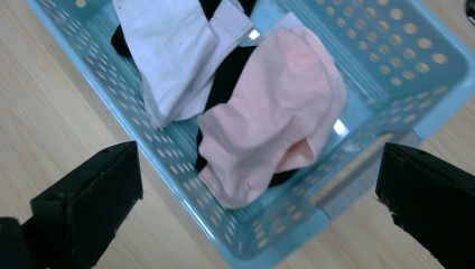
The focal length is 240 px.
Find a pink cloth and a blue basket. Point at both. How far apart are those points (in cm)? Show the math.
Pink cloth: at (266, 130), depth ~ 19.1 cm
Blue basket: at (404, 62), depth ~ 20.0 cm
Offset in the image plane ~ 12.9 cm
Depth offset = 20.0 - 19.1 = 0.9 cm
Straight-line distance = sqrt(offset in the image plane**2 + depth offset**2) = sqrt(12.9**2 + 0.9**2) = 12.9 cm
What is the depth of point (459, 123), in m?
0.239
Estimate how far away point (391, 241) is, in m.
0.228
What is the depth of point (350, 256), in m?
0.228
